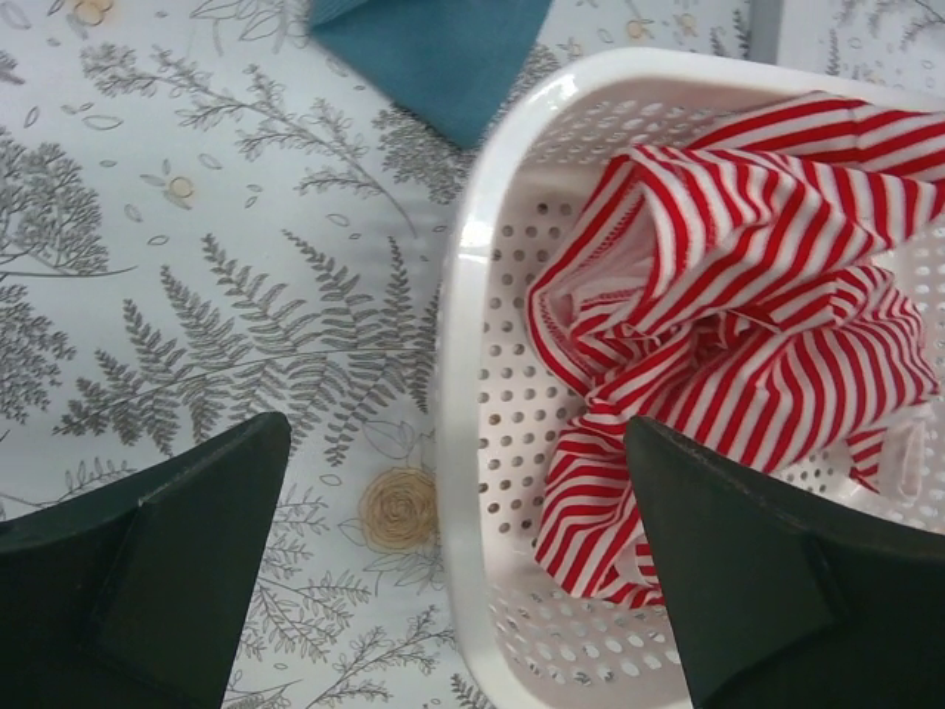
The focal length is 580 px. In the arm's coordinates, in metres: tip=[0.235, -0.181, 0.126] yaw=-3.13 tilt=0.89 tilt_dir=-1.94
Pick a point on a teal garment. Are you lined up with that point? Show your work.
Teal garment: pixel (445, 58)
Going straight down, the gripper lands at: (354, 384)
Error right in the picture ≈ 0.035 m
Error up in the picture ≈ 0.135 m
Picture right, in the arm's axes = (cos(yaw), sin(yaw)) = (cos(-3.13), sin(-3.13)) = (-1.000, -0.012)
Picture up, in the arm's axes = (-sin(yaw), cos(yaw)) = (0.012, -1.000)
Move = error right × picture right + error up × picture up = 0.035 × (-1.000, -0.012) + 0.135 × (0.012, -1.000) = (-0.033, -0.135) m
Target = tip + move = (0.235, -0.181) + (-0.033, -0.135) = (0.202, -0.316) m
Distance to move = √((-0.033)² + (-0.135)²) = 0.139 m
Lined up (within 0.02 m)? 0.139 ≥ 0.02, so no
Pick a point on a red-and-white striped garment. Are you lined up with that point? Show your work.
Red-and-white striped garment: pixel (713, 302)
Going straight down, the gripper lands at: (354, 384)
Error right in the picture ≈ 0.113 m
Error up in the picture ≈ 0.035 m
Picture right, in the arm's axes = (cos(yaw), sin(yaw)) = (cos(-3.13), sin(-3.13)) = (-1.000, -0.012)
Picture up, in the arm's axes = (-sin(yaw), cos(yaw)) = (0.012, -1.000)
Move = error right × picture right + error up × picture up = 0.113 × (-1.000, -0.012) + 0.035 × (0.012, -1.000) = (-0.113, -0.036) m
Target = tip + move = (0.235, -0.181) + (-0.113, -0.036) = (0.122, -0.217) m
Distance to move = √((-0.113)² + (-0.036)²) = 0.119 m
Lined up (within 0.02 m)? 0.119 ≥ 0.02, so no
